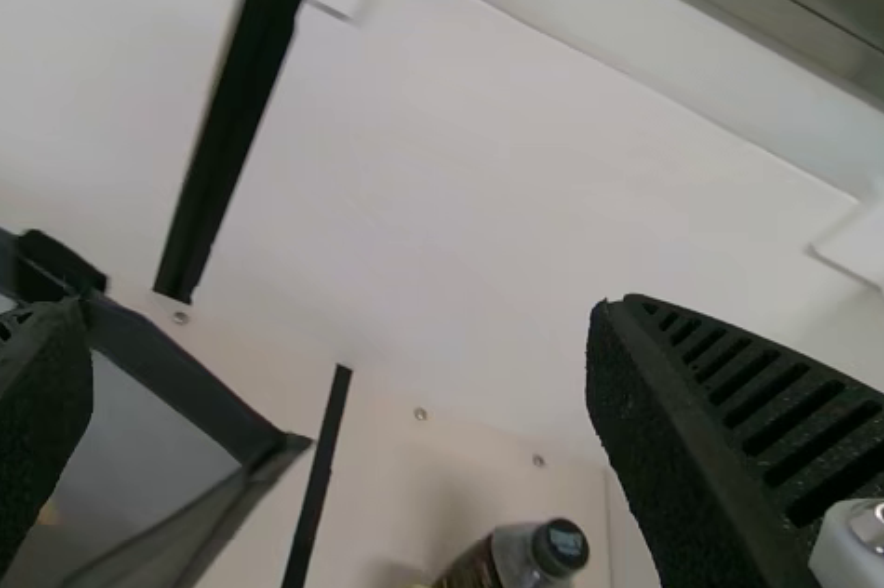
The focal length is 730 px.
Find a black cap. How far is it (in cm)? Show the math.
Location: (559, 540)
Edges: (538, 527), (579, 568)
Size in the image = √((579 − 538)² + (568 − 527)²) = 58 px
Actual size ≈ 3.9 cm
Distance = focal length × actual size ÷ size in the image = 730 × 3.9 ÷ 58 = 49.1 cm
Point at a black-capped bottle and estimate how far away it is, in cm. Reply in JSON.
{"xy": [522, 568], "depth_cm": 53.2}
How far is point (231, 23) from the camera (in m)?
0.483
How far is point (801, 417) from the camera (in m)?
0.082
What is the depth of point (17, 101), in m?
0.569
